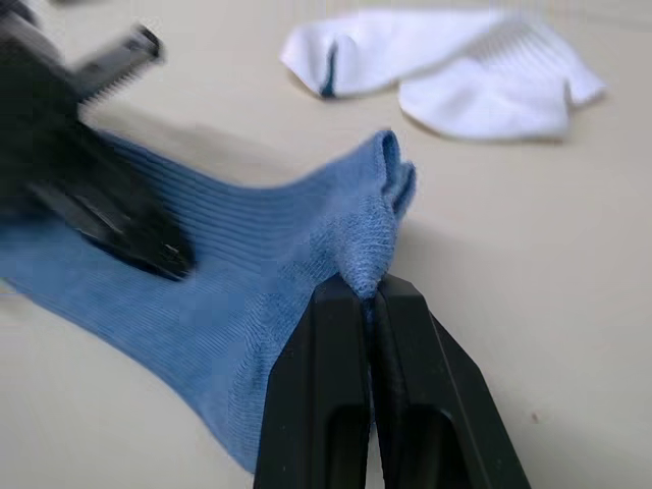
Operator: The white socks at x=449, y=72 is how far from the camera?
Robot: ~219 mm
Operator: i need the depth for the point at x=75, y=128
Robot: ~145 mm
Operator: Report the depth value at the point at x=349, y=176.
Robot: ~121 mm
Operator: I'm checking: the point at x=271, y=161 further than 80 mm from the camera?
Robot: yes
